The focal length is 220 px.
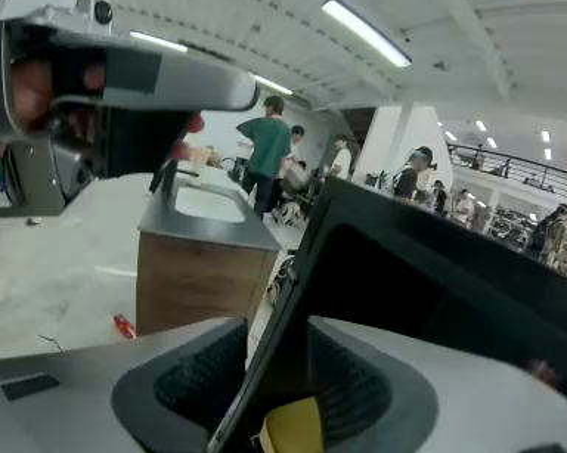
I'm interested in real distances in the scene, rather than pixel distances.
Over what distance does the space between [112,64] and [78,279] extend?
5.408ft

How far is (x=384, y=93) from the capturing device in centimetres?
330.6

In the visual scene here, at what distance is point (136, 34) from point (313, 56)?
3751 mm

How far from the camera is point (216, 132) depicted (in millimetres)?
4774

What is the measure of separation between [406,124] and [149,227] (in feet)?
13.203

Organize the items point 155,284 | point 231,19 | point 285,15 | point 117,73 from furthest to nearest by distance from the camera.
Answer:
1. point 231,19
2. point 285,15
3. point 155,284
4. point 117,73

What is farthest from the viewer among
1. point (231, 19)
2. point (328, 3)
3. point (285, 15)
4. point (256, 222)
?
point (231, 19)

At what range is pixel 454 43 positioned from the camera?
65.63 inches

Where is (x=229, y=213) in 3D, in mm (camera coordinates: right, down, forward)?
(-257, -61, 1045)

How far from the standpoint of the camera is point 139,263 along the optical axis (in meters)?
0.660

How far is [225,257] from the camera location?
0.781 meters

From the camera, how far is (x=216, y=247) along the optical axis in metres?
0.748

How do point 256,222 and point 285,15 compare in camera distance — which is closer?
point 256,222

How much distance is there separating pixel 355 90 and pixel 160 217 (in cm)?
482.6

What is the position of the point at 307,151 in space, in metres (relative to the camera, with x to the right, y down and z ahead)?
(0.650, -1.967, 5.637)

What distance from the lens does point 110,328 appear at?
963 mm

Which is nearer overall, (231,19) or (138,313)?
(138,313)

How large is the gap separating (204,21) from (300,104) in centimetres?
296.3

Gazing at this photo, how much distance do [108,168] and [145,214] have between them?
669 mm

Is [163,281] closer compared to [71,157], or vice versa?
[71,157]

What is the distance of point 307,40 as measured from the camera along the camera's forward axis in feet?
8.789

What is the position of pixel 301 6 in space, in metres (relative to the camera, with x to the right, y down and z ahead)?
(0.263, -2.756, 2.062)

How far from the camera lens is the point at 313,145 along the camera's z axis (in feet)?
18.479
